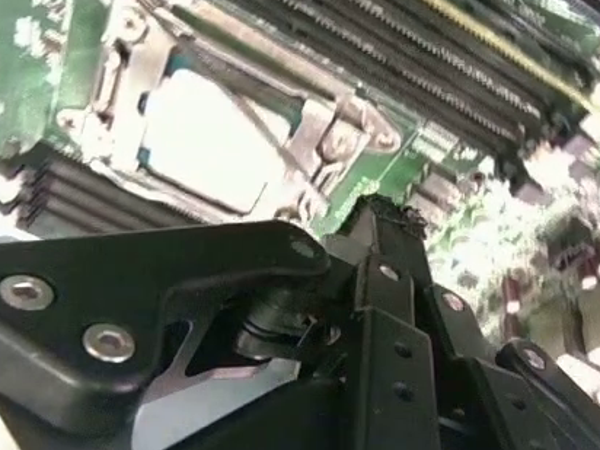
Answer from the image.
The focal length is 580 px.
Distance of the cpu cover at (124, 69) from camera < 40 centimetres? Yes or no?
yes
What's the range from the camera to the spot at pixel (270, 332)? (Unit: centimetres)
10.9 centimetres
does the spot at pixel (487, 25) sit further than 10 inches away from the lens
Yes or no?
no
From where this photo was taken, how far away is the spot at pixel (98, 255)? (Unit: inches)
3.3 inches
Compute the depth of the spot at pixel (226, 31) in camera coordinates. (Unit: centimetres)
17.2 centimetres
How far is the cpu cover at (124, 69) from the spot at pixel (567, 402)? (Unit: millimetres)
155 millimetres
